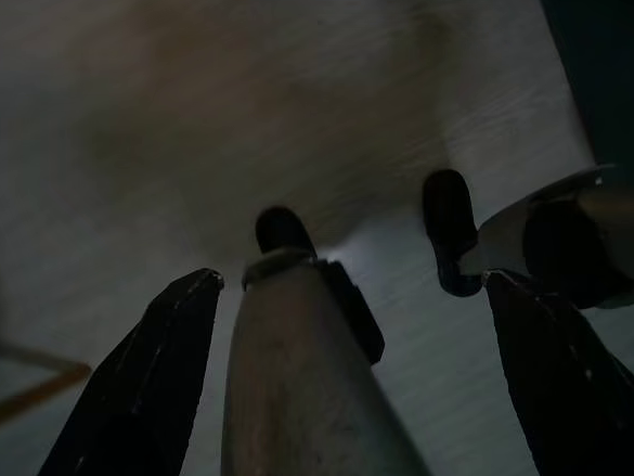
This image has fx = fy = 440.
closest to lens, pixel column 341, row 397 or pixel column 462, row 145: pixel column 341, row 397
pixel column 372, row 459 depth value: 12.2 cm
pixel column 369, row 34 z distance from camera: 58.5 cm
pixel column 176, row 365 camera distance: 8.1 cm
